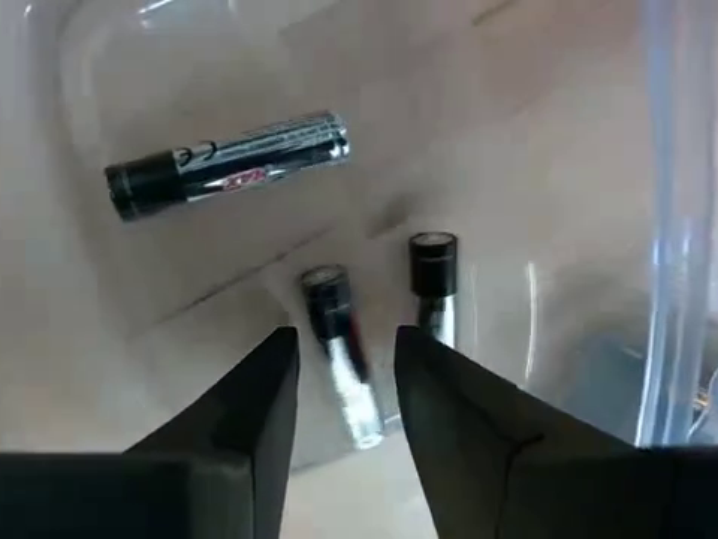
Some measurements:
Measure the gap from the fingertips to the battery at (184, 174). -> Right now, the battery at (184, 174) is 2 inches from the gripper tips.
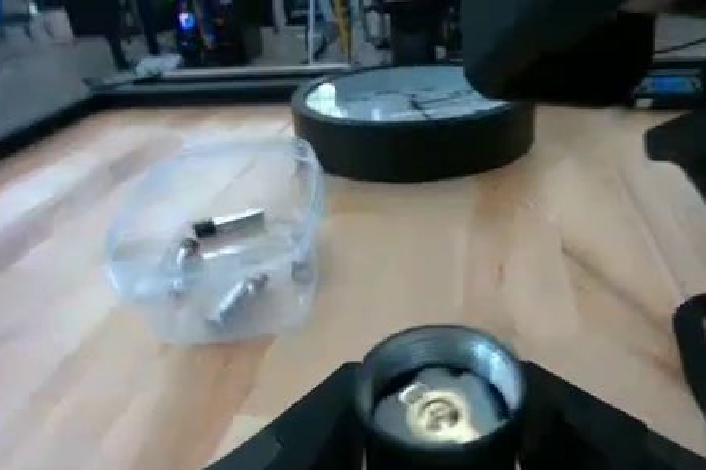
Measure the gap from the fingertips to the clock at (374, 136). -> Right now, the clock at (374, 136) is 10 inches from the gripper tips.
